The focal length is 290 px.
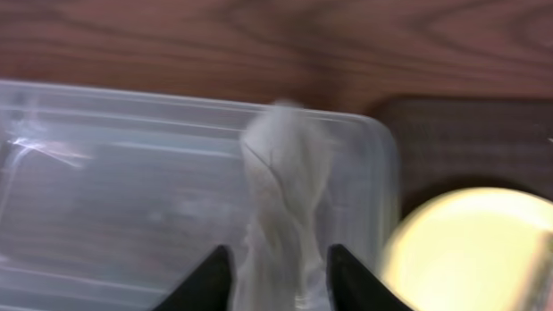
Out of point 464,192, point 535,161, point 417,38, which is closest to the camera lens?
point 464,192

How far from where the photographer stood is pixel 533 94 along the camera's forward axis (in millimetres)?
261

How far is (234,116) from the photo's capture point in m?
0.26

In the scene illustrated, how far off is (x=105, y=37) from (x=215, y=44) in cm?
11.3

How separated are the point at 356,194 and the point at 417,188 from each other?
52mm

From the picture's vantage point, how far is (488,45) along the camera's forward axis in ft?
0.90

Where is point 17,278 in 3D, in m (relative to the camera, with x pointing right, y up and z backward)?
(-0.210, -0.100, -0.233)

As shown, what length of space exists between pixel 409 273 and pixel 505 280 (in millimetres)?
75

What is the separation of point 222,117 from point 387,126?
0.14 meters

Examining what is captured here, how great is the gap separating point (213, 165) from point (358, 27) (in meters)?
0.19

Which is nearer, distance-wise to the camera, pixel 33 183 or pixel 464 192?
pixel 464 192

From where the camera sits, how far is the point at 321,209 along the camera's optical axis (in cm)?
23.5

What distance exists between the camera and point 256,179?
9.32 inches

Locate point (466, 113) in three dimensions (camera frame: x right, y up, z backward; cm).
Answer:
(16.5, 3.6, -24.9)

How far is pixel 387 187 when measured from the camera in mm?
243

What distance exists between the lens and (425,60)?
0.27m

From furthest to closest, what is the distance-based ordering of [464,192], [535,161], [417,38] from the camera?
1. [417,38]
2. [535,161]
3. [464,192]

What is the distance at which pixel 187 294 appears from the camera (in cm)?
6.6

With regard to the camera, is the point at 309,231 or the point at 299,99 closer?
the point at 309,231

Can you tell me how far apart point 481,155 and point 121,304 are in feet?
1.05

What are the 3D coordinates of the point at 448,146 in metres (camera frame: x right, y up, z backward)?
(0.149, 0.008, -0.249)

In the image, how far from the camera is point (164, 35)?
28.9 centimetres

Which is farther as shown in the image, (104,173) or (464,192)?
(104,173)
